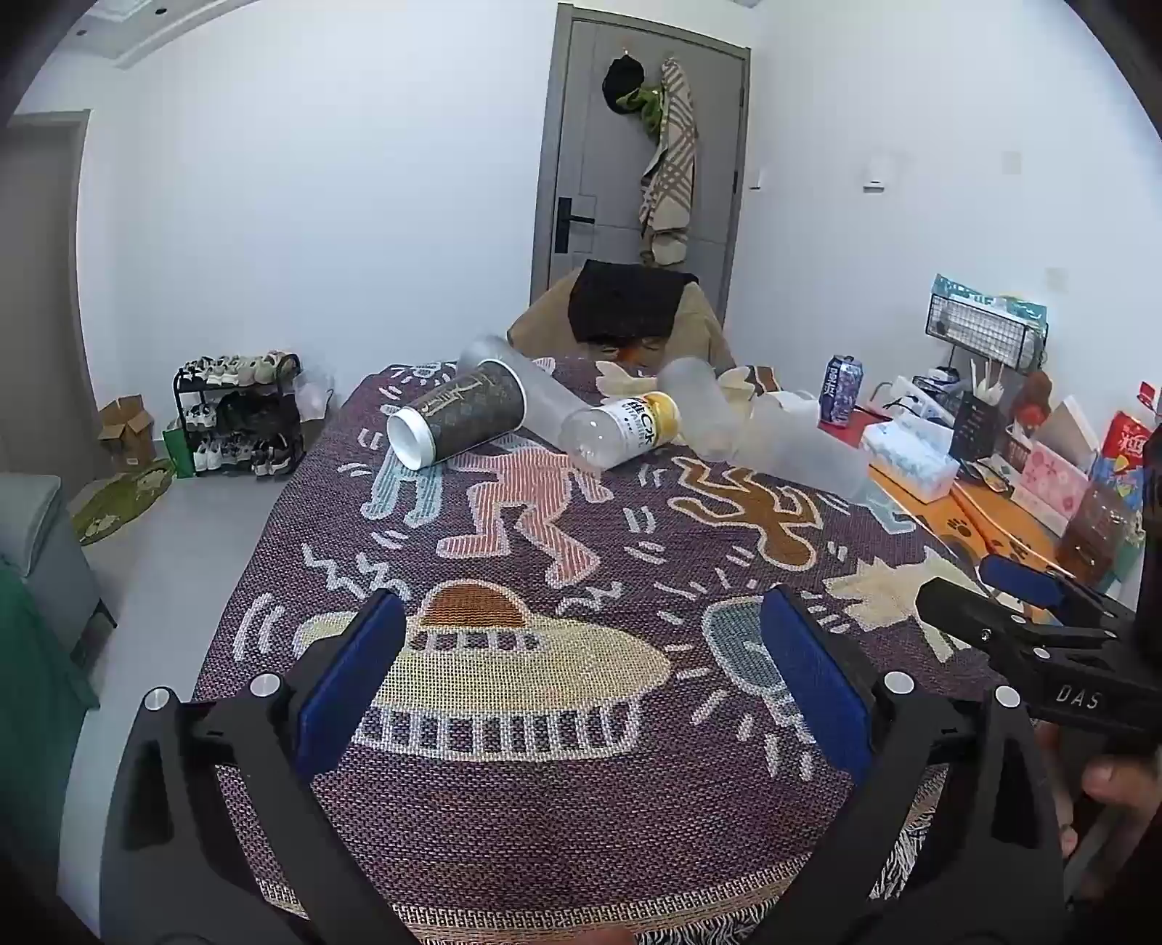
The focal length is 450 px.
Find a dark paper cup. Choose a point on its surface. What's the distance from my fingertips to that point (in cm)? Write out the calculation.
Where the fingertips would meet: at (580, 582), depth ≈ 13.1 cm
Dark paper cup: at (457, 418), depth ≈ 42.6 cm
Ahead = object depth - fingertip depth = 42.6 - 13.1 = 29.5 cm
Right of the fingertips ≈ -12.1 cm
Down from the fingertips ≈ -8.2 cm
Straight-line distance = √(ahead² + right² + down²) = √(29.5² + (-12.1)² + (-8.2)²) = 32.9 cm
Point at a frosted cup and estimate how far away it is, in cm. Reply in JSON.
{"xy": [547, 403], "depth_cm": 49.0}
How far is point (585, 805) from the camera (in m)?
0.172
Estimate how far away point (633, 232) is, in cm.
170.2
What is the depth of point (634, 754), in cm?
20.0
